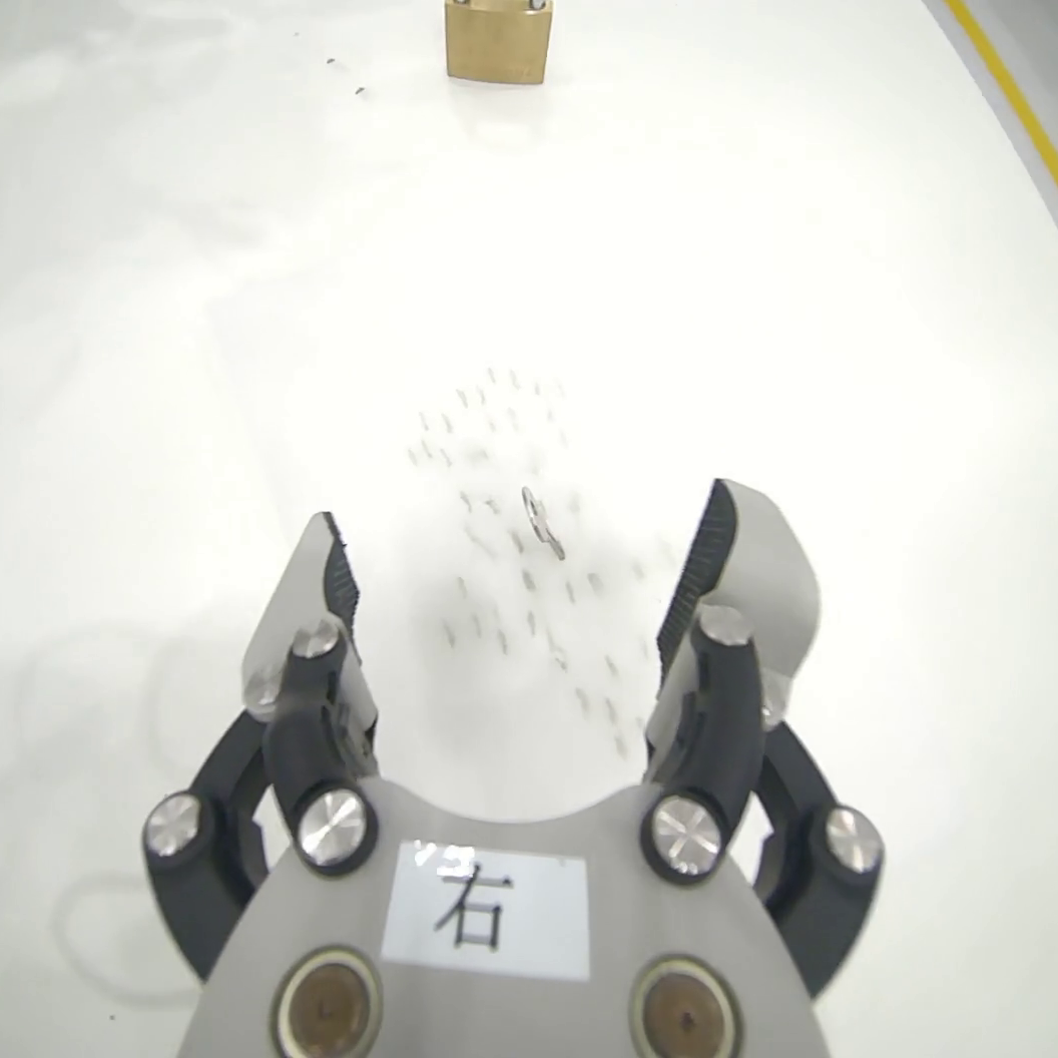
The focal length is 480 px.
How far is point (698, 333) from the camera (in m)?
0.191
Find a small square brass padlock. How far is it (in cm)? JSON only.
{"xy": [498, 43], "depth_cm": 19.3}
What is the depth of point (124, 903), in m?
0.155
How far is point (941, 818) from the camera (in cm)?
16.5
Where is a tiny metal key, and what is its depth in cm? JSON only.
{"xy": [544, 522], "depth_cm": 17.7}
